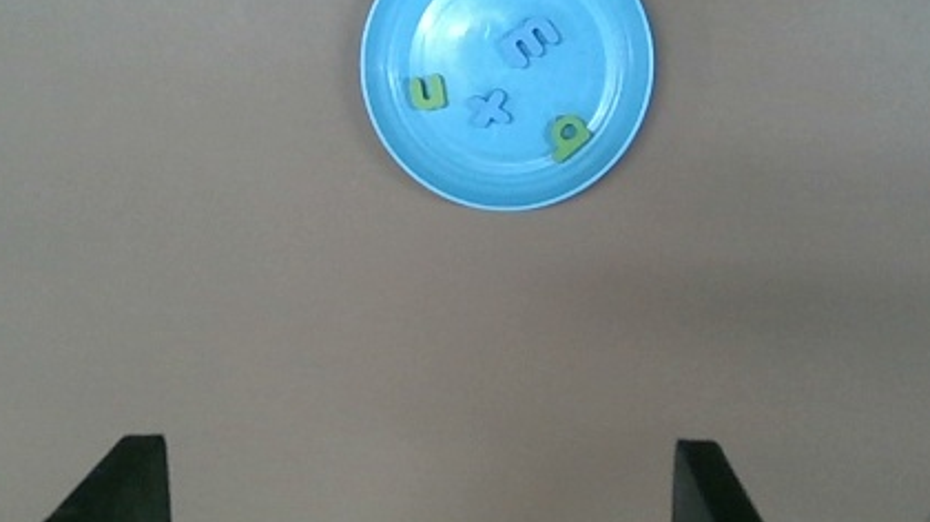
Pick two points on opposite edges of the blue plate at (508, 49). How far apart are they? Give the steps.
Physical size ≈ 19.9 cm
Edge pixels: (362, 64), (652, 64)
Apparent size = 652 − 362 = 290 px
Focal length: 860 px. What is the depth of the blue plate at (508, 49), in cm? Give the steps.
Depth = focal length × physical size ÷ apparent size = 860 × 19.9 ÷ 290 = 59.0 cm
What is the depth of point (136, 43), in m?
0.618
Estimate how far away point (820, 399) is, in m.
0.631
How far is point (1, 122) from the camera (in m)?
0.630
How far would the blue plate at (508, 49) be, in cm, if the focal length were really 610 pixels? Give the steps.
Depth = focal length × physical size ÷ apparent size = 610 × 19.9 ÷ 290 = 41.9 cm
